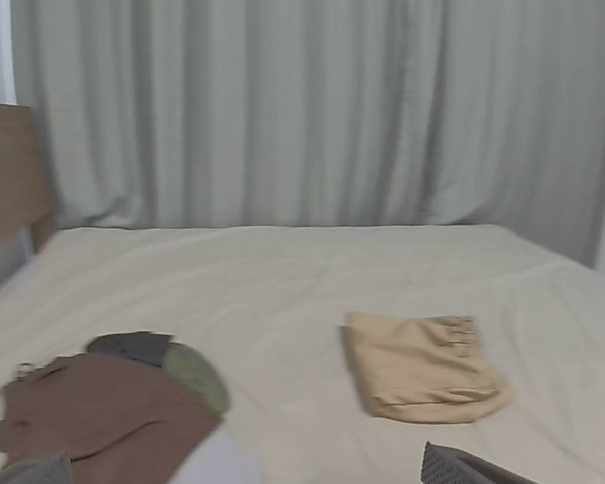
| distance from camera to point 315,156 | 1.5m. |
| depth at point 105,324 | 0.7m. |
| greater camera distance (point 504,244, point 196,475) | Point 504,244. |
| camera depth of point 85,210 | 1.2m. |
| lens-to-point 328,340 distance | 0.7m. |
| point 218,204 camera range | 1.4m. |
